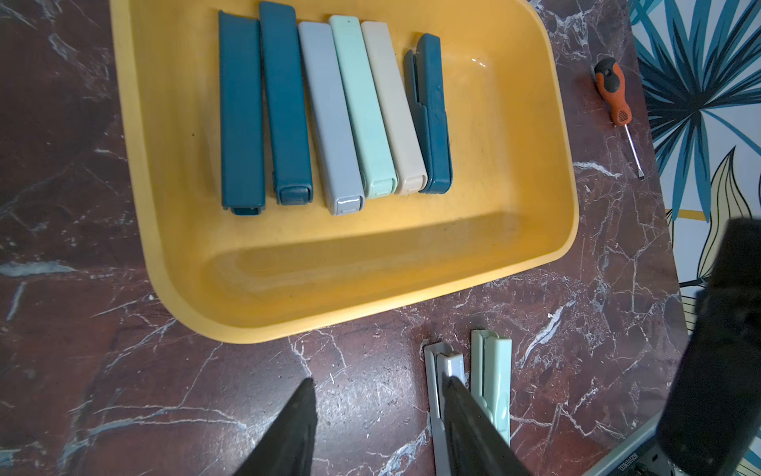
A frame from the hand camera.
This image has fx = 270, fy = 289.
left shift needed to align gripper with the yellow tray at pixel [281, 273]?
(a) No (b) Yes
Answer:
(b) Yes
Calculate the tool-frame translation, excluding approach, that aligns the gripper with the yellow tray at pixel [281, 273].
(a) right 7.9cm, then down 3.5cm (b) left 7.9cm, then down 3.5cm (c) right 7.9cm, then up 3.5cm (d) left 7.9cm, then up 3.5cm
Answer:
(b) left 7.9cm, then down 3.5cm
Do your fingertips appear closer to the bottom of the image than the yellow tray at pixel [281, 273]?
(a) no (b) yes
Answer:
(b) yes
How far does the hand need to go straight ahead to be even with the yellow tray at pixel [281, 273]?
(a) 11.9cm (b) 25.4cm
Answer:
(a) 11.9cm
